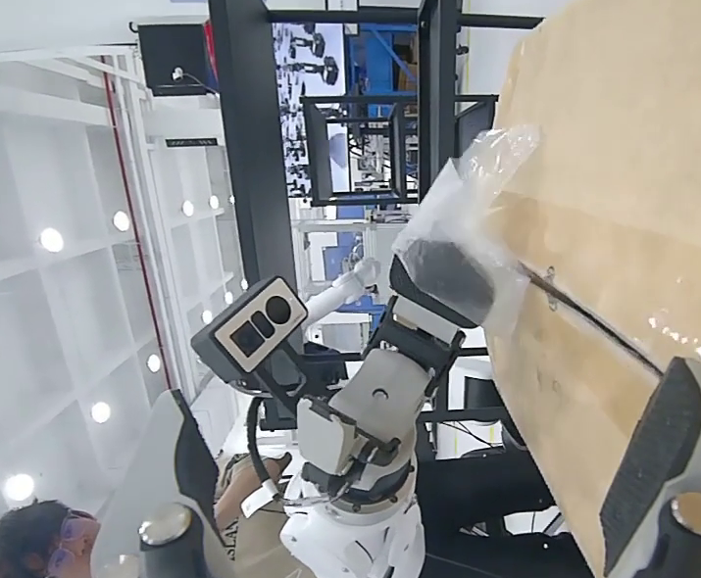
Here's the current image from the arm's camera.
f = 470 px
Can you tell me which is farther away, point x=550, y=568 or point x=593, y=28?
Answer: point x=550, y=568
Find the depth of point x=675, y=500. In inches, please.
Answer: around 2.4 inches
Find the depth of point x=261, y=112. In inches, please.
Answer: around 36.5 inches
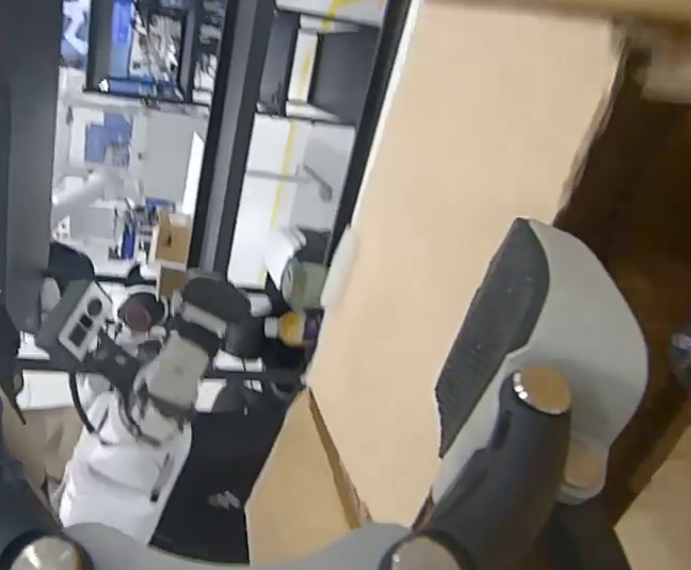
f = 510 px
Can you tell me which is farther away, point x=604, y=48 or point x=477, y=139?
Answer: point x=477, y=139
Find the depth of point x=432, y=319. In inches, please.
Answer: around 8.5 inches
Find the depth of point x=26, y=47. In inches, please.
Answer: around 24.3 inches
